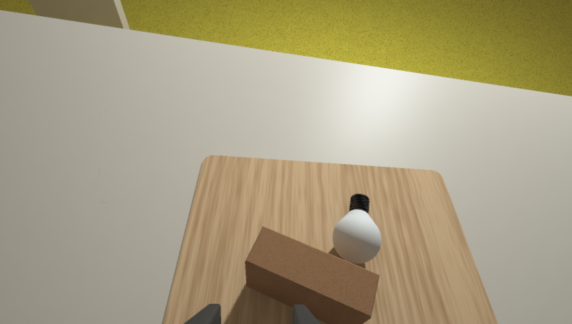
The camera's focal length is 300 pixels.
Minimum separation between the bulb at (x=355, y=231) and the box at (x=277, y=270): 0.7 inches
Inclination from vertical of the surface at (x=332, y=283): 90°
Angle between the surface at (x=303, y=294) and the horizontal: 90°
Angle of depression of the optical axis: 51°
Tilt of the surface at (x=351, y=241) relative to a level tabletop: 41°
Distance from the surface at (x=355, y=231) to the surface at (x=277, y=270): 2.8 inches
